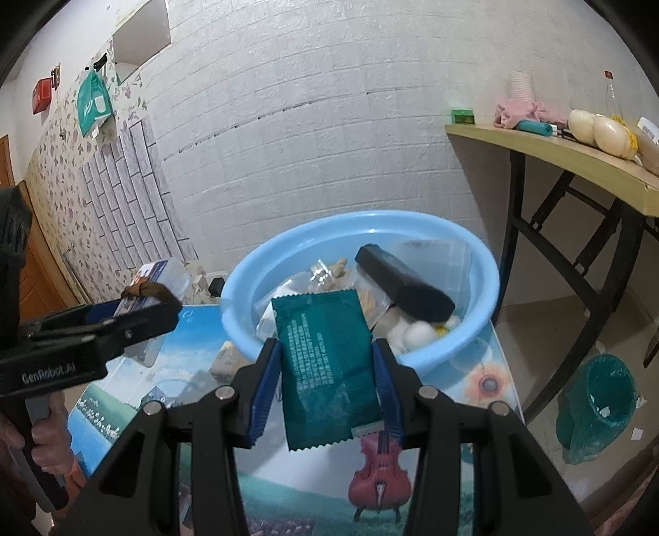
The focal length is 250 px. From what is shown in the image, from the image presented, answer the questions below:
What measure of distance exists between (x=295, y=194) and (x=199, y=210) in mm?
355

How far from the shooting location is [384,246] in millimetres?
319

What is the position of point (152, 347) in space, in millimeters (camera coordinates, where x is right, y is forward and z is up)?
(-118, 136, -47)

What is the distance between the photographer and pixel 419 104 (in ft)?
1.67

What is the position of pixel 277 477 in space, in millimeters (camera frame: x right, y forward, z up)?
(-40, 154, -160)

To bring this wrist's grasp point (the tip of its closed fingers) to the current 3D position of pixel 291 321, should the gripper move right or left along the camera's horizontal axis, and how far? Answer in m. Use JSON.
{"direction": "left", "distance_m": 0.019}

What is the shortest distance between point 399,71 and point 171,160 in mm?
744

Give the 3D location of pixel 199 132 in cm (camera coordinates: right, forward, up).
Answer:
(-39.2, 60.9, 44.5)

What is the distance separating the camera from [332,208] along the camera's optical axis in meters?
0.71

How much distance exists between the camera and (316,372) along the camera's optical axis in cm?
10.7

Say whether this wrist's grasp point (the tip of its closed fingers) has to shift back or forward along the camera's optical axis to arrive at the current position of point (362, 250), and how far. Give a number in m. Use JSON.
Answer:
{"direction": "forward", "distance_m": 0.102}

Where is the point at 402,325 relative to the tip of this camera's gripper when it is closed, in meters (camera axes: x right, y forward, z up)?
(0.057, 0.057, 0.000)

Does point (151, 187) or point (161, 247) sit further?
point (161, 247)

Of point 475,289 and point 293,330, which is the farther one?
point 475,289

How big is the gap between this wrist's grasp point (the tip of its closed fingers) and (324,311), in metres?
0.02

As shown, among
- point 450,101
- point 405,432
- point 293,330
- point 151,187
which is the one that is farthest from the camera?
point 151,187

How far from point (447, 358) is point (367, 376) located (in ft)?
0.17

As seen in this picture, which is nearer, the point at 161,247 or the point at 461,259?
the point at 461,259

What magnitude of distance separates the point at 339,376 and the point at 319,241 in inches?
9.66

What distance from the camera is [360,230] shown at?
0.33 metres

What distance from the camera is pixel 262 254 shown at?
291 mm

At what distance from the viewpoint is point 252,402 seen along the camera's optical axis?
7.1 centimetres

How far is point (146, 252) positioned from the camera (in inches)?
35.80

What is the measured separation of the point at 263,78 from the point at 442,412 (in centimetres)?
75.8

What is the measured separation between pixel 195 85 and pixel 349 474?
0.91 meters

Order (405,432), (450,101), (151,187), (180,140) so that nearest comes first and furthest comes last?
1. (405,432)
2. (450,101)
3. (180,140)
4. (151,187)

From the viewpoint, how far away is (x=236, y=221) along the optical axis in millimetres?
776
